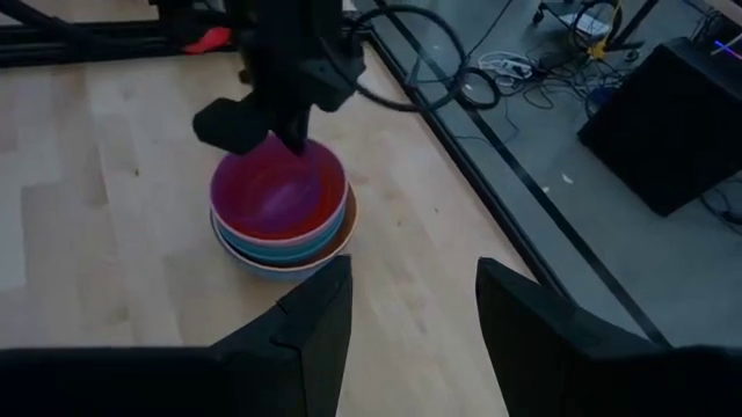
Query: How deep is the blue bowl at (x=279, y=255) relative to the fingertips, in the gripper's pointing direction?
A) 0.266 meters
B) 0.073 meters
C) 0.508 meters
D) 0.139 meters
Result: A
Query: How far does the top red bowl at (x=279, y=189) lie from the point of view of this shot?
A) 0.264 meters
B) 0.150 meters
C) 0.085 meters
D) 0.465 meters
Result: D
Query: Does the top red bowl at (x=279, y=189) lie left or right of the jaws?
A) left
B) right
Result: A
